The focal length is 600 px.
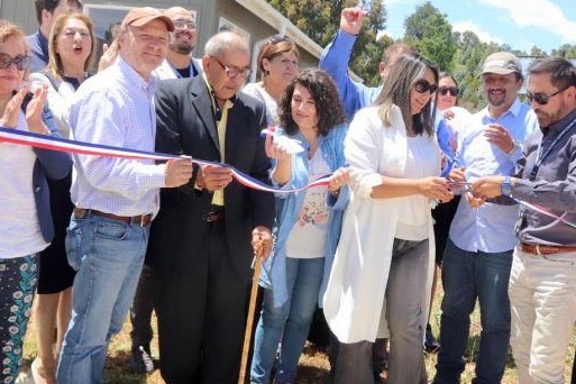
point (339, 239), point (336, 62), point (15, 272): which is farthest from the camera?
point (336, 62)

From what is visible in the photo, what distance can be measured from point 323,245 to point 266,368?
0.86 m

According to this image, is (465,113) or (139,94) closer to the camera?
(139,94)

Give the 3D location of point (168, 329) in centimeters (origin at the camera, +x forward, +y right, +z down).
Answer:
(352, -67, 77)

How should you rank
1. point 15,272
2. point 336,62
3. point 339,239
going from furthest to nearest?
1. point 336,62
2. point 339,239
3. point 15,272

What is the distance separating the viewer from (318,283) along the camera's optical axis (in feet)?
13.2

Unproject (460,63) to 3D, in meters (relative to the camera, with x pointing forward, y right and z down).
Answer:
(46.04, 13.65, -10.12)

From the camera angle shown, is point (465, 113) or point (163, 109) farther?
point (465, 113)

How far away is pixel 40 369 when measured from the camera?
3.93 metres

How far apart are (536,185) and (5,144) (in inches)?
107

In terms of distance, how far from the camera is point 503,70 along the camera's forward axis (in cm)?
397

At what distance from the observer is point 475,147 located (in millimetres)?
4111

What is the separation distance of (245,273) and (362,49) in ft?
86.4

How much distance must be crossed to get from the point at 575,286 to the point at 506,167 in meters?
0.96

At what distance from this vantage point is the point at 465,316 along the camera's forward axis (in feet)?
13.7

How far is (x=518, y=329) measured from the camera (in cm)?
355

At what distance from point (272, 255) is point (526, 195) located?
154 cm

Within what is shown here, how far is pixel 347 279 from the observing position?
141 inches

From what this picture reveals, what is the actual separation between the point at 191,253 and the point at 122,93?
93 cm

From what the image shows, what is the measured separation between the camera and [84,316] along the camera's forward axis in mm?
3168

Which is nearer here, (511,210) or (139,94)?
(139,94)

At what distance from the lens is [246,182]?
3.31 meters

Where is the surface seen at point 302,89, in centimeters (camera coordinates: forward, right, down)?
(382, 10, -66)
